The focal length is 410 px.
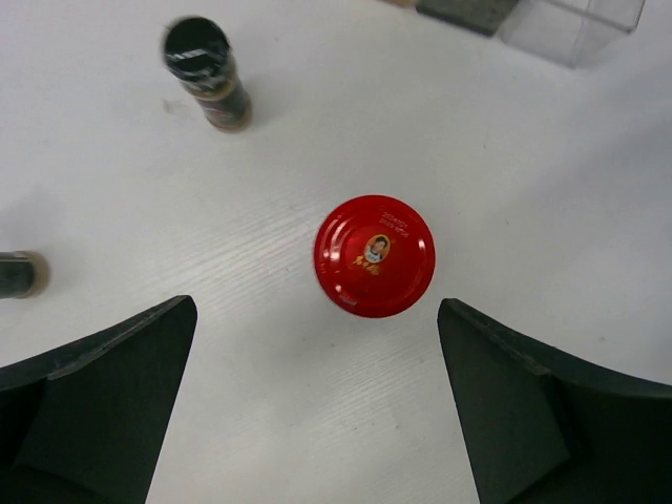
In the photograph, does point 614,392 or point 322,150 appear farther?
point 322,150

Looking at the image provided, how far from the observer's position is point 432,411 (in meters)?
0.35

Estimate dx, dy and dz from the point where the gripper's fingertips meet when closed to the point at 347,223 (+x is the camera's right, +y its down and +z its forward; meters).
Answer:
(0.014, -0.036, 0.068)

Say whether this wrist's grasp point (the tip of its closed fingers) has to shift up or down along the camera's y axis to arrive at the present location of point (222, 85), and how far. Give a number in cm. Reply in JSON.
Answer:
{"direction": "up", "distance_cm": 13.1}

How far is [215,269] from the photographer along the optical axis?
0.35 meters

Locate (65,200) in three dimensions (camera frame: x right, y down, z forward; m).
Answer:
(-0.226, -0.050, 0.345)

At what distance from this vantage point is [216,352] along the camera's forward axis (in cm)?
34.5

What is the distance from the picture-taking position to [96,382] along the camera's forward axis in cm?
8.8

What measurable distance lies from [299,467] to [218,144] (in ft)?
0.93

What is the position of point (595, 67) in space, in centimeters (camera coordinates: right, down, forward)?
(23.4, -16.9, 35.9)

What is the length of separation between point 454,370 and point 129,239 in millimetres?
304

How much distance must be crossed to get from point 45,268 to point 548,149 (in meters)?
0.44

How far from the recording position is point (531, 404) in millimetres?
81

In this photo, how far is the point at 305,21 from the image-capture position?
0.35 metres

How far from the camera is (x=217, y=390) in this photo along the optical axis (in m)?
0.34

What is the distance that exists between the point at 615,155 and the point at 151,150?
1.326 ft

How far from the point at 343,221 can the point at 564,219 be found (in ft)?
0.79

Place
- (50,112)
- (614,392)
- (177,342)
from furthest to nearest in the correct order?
(50,112) > (177,342) > (614,392)

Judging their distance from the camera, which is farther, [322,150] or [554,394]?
[322,150]

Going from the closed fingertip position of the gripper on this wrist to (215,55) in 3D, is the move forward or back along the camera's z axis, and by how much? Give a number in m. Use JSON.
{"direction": "forward", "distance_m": 0.098}

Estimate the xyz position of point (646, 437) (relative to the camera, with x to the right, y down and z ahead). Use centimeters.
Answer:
(4.1, 2.3, 5.3)

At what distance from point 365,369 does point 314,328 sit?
2.20 inches

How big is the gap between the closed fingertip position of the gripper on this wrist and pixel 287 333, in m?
0.20

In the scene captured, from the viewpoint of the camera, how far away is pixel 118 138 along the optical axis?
34.7 centimetres

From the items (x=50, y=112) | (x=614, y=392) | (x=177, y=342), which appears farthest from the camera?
(x=50, y=112)

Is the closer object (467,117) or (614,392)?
(614,392)

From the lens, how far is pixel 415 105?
1.162 ft
